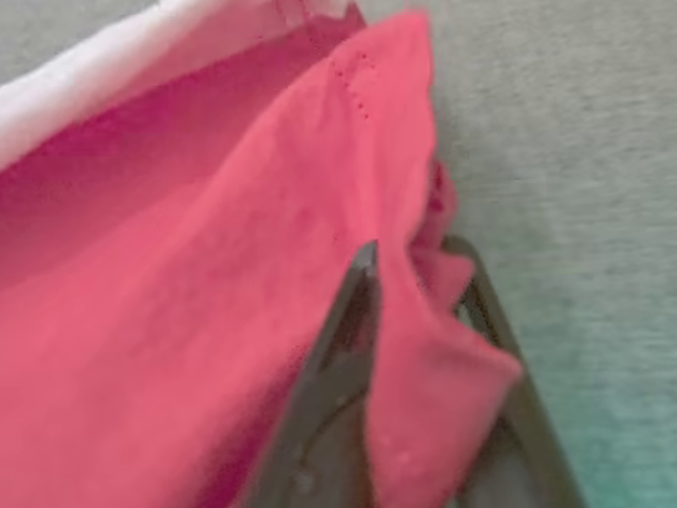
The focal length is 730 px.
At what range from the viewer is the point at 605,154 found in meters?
0.143

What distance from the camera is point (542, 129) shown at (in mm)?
149

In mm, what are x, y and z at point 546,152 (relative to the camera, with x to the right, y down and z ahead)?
(43, -21, 146)

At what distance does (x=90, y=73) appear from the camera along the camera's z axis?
0.161 m

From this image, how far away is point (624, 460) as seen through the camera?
0.371 feet

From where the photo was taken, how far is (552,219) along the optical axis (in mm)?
138

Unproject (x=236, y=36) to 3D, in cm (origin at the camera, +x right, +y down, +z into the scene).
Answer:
(-2.4, -5.1, 17.0)

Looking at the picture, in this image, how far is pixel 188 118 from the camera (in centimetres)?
16.7

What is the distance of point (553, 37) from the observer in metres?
0.163

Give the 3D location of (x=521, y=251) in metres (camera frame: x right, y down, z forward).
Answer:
(0.034, 0.000, 0.135)

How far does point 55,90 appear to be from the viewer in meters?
0.159

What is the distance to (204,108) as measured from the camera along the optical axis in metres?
0.168
